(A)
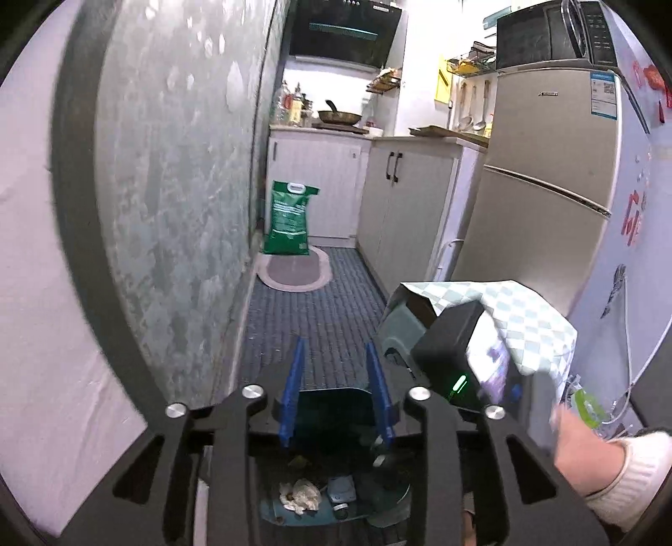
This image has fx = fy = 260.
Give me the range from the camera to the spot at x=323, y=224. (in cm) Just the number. 158.2
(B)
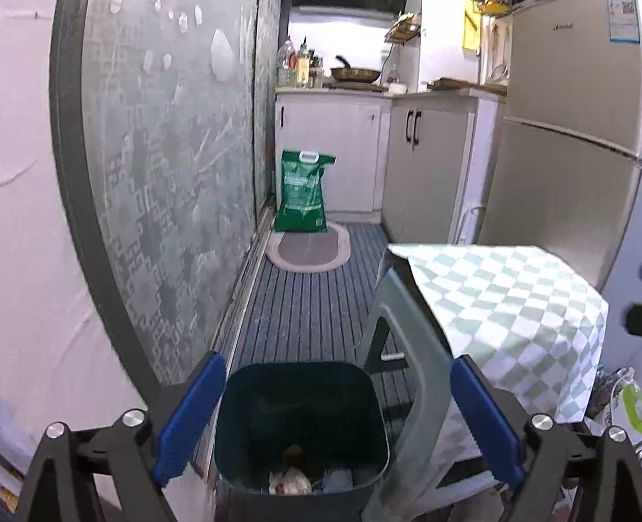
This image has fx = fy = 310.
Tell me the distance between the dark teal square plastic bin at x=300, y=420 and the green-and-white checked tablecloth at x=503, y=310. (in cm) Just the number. 41.4
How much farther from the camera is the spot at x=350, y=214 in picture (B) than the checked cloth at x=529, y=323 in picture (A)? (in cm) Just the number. 136.6
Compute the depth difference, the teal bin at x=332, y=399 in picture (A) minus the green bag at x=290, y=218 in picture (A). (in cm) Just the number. -100.5
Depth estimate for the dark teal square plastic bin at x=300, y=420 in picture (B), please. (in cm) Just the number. 52.3
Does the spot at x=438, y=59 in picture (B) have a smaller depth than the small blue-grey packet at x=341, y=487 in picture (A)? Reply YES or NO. NO
